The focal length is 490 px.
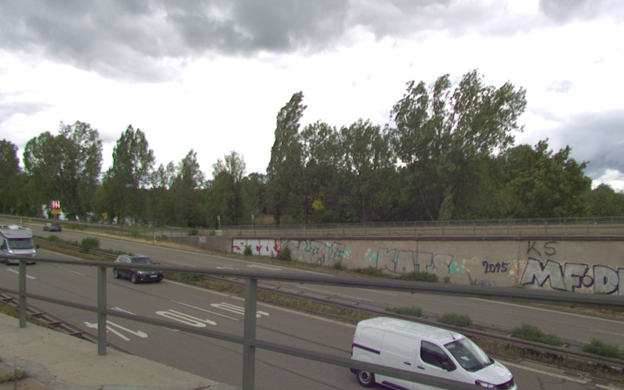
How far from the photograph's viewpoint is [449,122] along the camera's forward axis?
179ft

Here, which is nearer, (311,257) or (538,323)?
(538,323)

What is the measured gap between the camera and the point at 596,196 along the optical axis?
44.5 meters

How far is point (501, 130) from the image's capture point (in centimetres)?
4946

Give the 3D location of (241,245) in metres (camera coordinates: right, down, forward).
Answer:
(-7.74, 5.37, 53.98)

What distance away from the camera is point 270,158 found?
7198cm

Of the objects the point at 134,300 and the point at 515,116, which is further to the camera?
the point at 515,116

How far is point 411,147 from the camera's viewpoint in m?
51.4

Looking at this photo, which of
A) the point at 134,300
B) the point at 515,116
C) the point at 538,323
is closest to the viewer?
the point at 538,323

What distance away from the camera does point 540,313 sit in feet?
88.9

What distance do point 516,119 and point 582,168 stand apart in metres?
12.3

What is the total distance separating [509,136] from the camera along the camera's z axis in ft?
184

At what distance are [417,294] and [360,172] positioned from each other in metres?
22.9

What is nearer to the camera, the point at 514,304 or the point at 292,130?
the point at 514,304

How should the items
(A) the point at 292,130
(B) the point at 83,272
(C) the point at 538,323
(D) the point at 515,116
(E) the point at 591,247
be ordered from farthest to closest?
(A) the point at 292,130
(D) the point at 515,116
(B) the point at 83,272
(E) the point at 591,247
(C) the point at 538,323

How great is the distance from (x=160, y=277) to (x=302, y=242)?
51.1 feet

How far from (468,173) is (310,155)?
1911cm

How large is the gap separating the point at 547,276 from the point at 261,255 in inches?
1132

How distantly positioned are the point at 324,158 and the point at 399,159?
820 centimetres

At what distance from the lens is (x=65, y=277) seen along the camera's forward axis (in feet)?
111

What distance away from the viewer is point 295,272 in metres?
41.7

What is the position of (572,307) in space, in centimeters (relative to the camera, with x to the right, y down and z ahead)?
(1561, 659, 2870)

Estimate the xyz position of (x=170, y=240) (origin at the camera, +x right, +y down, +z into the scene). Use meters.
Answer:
(-18.43, 5.77, 64.47)
